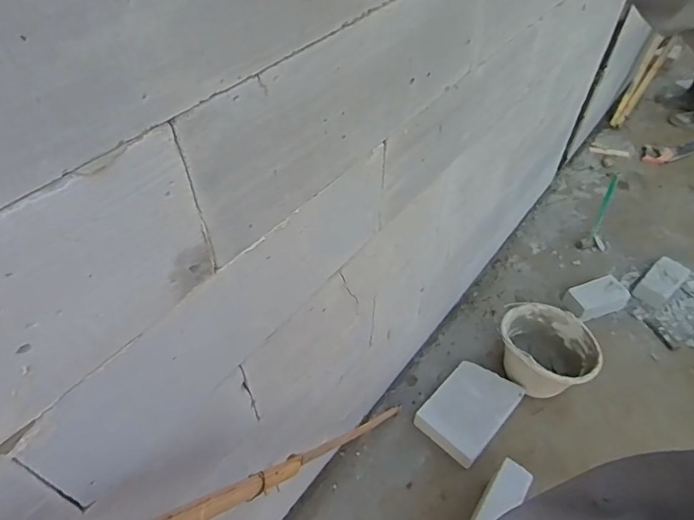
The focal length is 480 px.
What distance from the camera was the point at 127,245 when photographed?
1.421 ft

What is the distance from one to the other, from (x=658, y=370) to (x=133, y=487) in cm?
170.6

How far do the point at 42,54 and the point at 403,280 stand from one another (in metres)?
0.930

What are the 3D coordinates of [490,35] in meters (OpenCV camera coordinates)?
(0.262, -0.411, 0.885)

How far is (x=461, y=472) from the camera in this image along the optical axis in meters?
1.417

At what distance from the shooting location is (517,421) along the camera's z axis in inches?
59.64

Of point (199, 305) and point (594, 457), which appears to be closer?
point (199, 305)

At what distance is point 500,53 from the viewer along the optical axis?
96.9cm

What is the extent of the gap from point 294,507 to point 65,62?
1319mm

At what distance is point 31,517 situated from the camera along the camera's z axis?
1.652 ft

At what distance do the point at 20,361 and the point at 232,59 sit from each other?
31.9cm

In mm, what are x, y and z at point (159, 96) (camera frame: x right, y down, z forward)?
(-153, -133, 391)

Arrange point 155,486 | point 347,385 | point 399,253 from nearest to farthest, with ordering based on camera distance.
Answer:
point 155,486 → point 399,253 → point 347,385

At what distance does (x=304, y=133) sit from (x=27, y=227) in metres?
0.317

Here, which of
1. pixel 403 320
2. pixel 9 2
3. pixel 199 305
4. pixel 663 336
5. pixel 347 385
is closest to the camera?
pixel 9 2

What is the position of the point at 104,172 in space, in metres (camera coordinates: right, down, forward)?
(-0.193, -0.070, 0.380)

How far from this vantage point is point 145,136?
400 mm

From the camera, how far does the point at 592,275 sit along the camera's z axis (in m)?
1.943

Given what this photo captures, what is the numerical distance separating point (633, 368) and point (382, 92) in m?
1.524

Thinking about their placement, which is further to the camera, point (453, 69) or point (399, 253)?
point (399, 253)

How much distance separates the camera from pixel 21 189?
33.7cm

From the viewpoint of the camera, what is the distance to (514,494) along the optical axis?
47.78 inches

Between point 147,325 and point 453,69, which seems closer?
point 147,325
